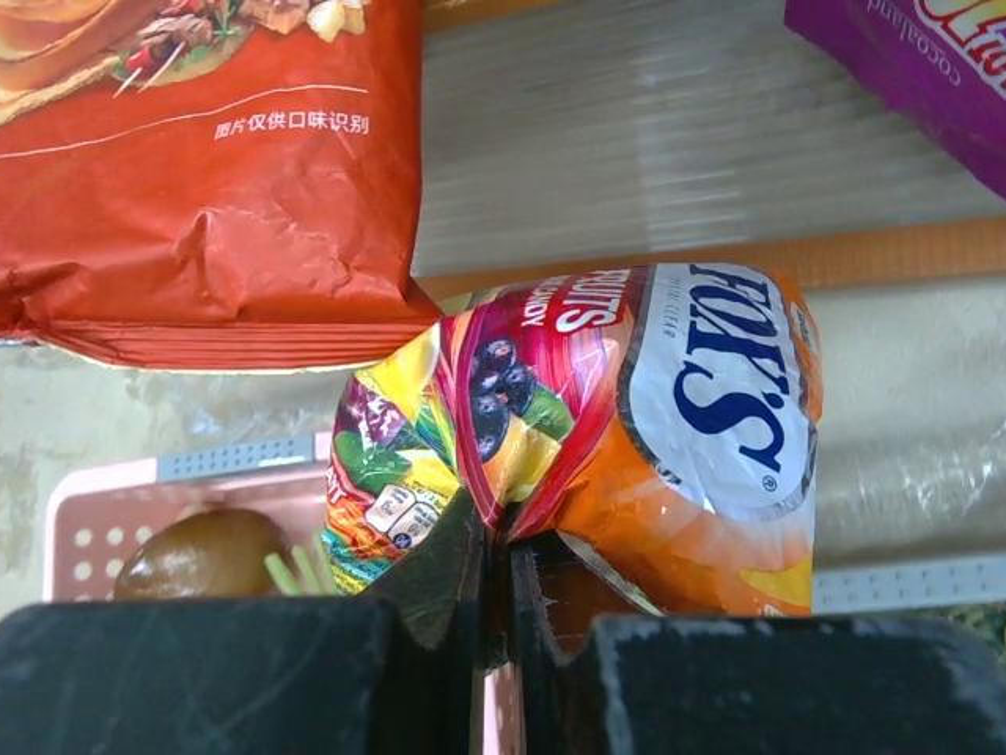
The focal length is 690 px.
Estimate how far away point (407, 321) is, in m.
0.14
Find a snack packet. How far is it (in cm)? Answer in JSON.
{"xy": [604, 401], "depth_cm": 10.9}
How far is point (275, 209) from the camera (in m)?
0.14
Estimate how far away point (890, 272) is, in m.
0.25
